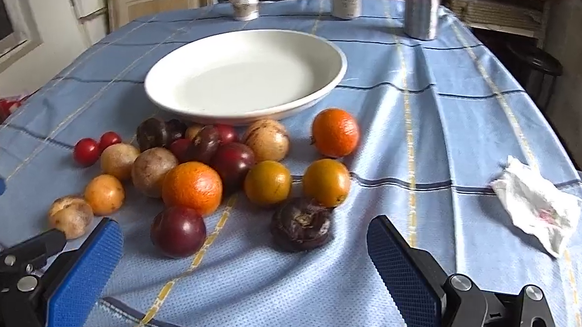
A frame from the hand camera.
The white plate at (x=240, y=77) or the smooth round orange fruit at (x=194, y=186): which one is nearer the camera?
the smooth round orange fruit

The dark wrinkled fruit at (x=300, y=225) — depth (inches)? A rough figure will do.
8 in

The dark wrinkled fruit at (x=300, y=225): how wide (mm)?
42 mm

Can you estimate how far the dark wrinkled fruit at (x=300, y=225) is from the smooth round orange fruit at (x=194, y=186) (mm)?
81 mm

